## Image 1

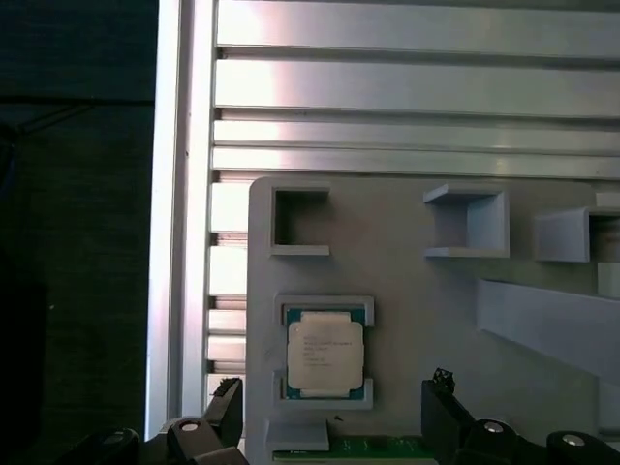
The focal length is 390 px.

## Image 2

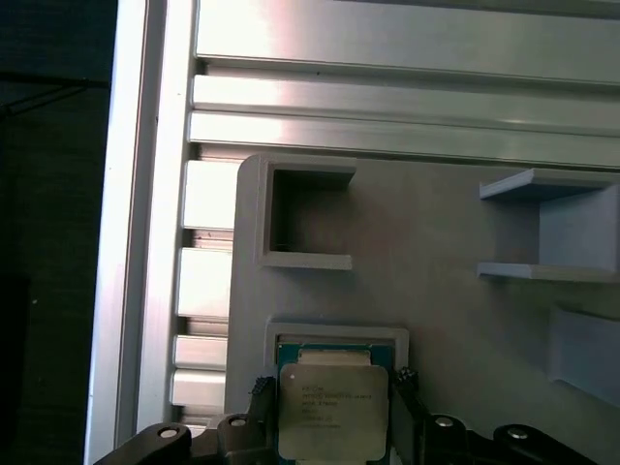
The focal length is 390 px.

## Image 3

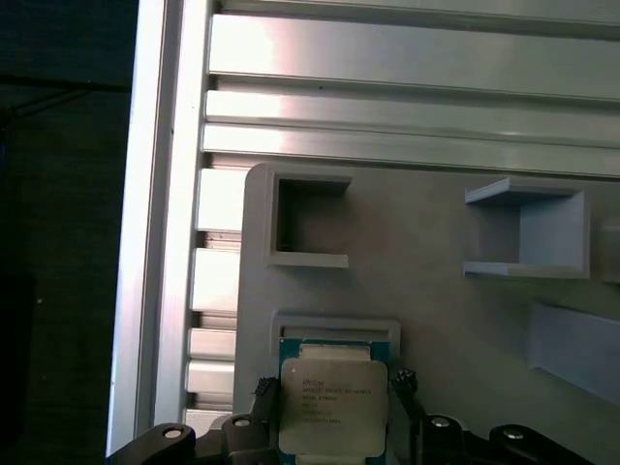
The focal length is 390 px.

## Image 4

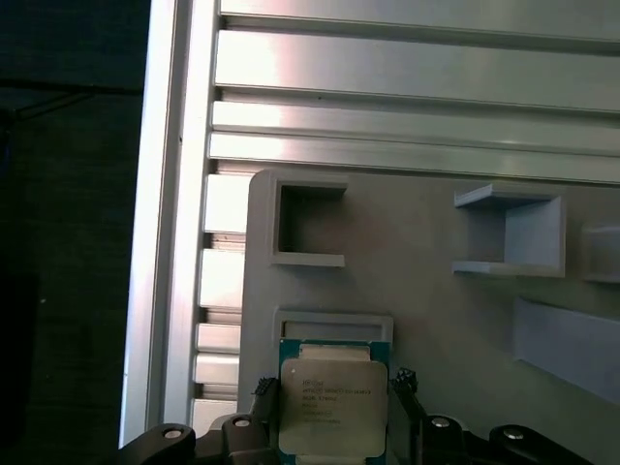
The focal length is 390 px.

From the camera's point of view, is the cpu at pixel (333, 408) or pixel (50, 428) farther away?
pixel (50, 428)
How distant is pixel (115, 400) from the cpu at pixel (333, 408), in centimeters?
107.2 cm
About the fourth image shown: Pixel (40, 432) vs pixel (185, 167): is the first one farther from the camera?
yes
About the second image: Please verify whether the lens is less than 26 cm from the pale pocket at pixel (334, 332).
yes
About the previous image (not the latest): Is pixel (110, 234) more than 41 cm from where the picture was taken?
yes
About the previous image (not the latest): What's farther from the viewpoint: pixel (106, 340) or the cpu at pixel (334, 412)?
pixel (106, 340)
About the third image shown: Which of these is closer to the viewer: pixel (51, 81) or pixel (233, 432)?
pixel (233, 432)
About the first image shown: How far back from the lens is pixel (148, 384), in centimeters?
23.8 cm
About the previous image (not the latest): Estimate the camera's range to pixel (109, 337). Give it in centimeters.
100.5 cm
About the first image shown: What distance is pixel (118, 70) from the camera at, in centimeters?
108.5 cm
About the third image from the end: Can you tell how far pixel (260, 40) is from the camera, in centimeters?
17.7 cm
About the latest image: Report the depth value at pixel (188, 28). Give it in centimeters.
21.1 cm
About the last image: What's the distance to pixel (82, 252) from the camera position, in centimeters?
102.7 cm
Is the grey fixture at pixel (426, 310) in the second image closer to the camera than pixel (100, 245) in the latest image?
yes
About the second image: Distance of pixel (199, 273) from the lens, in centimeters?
17.4 cm
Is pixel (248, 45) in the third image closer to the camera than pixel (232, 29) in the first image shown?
yes
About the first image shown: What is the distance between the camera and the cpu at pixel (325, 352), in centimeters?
21.7 cm
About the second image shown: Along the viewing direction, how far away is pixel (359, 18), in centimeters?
17.7 cm
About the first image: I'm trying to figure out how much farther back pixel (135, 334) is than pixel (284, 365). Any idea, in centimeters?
82.3 cm
